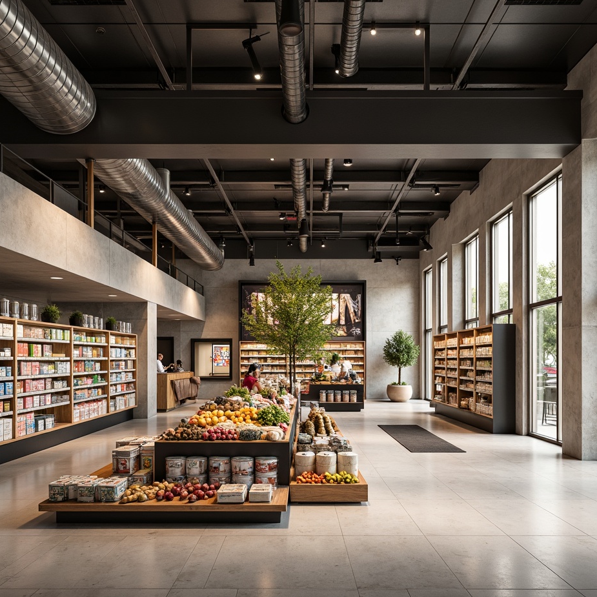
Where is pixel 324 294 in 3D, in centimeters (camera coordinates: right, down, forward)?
(69, -10, 1551)

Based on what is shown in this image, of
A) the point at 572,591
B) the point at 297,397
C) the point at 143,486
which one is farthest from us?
the point at 297,397

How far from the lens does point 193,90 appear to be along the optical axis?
7.72m

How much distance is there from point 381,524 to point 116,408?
928 centimetres

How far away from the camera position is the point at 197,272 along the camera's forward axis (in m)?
21.9

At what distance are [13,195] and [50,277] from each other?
8.62ft

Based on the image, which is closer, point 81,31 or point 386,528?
point 386,528

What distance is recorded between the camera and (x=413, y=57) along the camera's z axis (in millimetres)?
8475

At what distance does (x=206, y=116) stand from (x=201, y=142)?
0.35 metres

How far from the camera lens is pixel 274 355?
775 inches

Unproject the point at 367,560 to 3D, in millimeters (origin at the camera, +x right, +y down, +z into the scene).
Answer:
(506, 1920, 4368)

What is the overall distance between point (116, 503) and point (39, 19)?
19.3ft

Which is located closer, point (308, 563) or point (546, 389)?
point (308, 563)

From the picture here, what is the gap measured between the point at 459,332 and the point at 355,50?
30.3ft

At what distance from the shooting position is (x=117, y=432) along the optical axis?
38.5 ft

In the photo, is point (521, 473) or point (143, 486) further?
point (521, 473)

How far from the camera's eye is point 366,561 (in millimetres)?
4352

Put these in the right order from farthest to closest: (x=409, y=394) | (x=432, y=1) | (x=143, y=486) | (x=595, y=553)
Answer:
1. (x=409, y=394)
2. (x=432, y=1)
3. (x=143, y=486)
4. (x=595, y=553)

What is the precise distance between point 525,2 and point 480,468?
230 inches

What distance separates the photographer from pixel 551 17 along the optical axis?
24.5 ft

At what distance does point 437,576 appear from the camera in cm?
404

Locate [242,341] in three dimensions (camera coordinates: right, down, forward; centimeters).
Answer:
(-200, 152, 2124)

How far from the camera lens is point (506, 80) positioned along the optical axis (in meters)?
8.88
